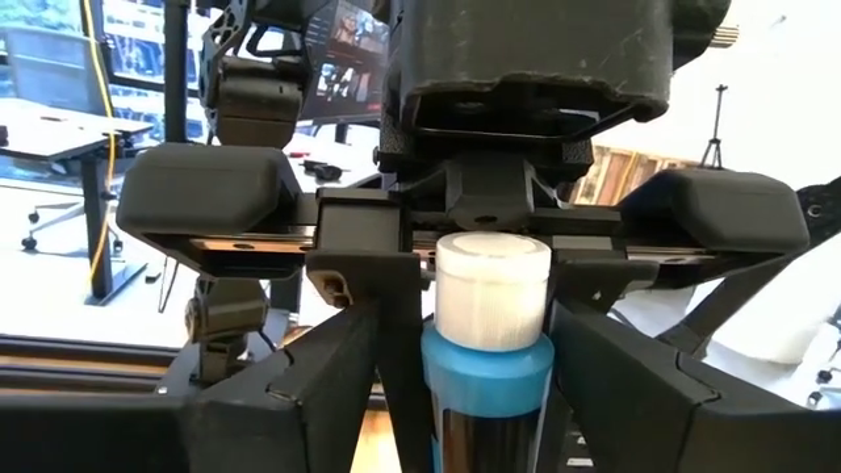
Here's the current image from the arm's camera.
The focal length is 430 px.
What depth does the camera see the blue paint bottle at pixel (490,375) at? 9 cm
